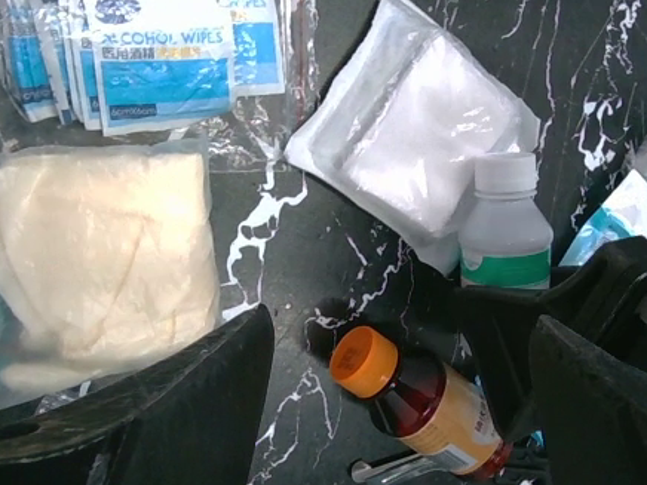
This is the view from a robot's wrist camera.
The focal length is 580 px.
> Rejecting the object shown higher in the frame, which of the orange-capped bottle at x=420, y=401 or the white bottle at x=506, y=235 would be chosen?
The orange-capped bottle.
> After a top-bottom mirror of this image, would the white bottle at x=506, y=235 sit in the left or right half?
Right.
